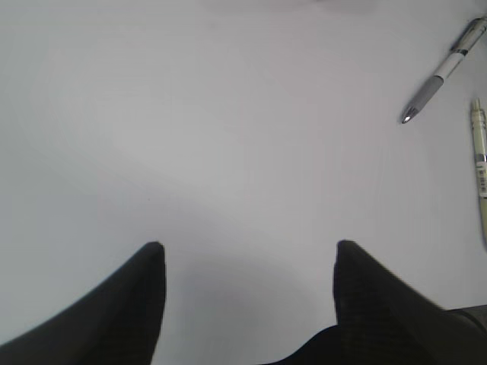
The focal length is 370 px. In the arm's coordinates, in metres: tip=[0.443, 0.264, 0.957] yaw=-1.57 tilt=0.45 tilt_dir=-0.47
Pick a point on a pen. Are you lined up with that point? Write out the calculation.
Pen: pixel (477, 26)
Going straight down, the gripper lands at: (198, 215)
Offset right in the image ≈ 0.254 m
Offset up in the image ≈ 0.173 m
Image right, in the arm's axes = (cos(yaw), sin(yaw)) = (cos(-1.57), sin(-1.57)) = (0.001, -1.000)
Image up, in the arm's axes = (-sin(yaw), cos(yaw)) = (1.000, 0.001)
Move = offset right × image right + offset up × image up = 0.254 × (0.001, -1.000) + 0.173 × (1.000, 0.001) = (0.173, -0.254) m
Goal = tip + move = (0.443, 0.264) + (0.173, -0.254) = (0.616, 0.010) m
Length of the move = √(0.173² + (-0.254)²) = 0.307 m
Lined up (within 0.02 m)? 0.307 ≥ 0.02, so no
